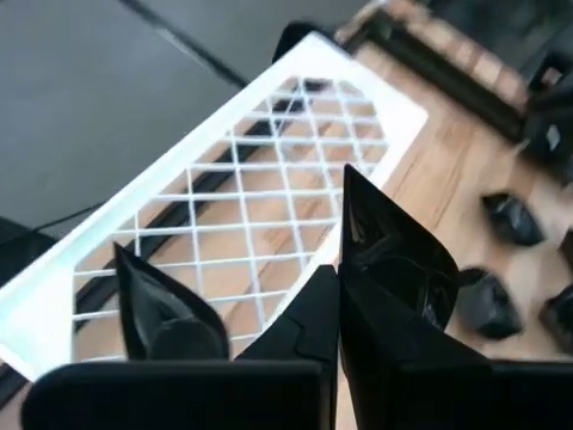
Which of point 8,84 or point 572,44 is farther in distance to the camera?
point 8,84

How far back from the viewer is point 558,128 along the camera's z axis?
42.7 cm

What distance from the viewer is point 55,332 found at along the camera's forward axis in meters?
0.214

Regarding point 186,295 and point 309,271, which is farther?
point 309,271

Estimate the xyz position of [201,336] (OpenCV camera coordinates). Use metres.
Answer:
(-0.047, 0.067, 0.214)

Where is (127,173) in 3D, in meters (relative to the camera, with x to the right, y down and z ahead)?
(-0.526, -0.136, 1.302)

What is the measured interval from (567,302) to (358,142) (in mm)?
369

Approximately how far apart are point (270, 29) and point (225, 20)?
0.702 ft

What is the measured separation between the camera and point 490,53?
71.8 centimetres

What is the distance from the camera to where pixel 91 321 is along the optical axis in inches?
13.72

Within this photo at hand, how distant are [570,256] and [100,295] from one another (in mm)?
608

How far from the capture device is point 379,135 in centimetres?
34.6

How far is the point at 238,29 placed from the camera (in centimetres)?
178.7

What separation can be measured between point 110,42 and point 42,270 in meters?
1.605

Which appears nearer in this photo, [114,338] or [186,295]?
[186,295]

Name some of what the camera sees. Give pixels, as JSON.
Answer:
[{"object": "rack", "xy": [242, 203]}]

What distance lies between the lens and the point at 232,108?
310mm

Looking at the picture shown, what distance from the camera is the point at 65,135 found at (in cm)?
131.0
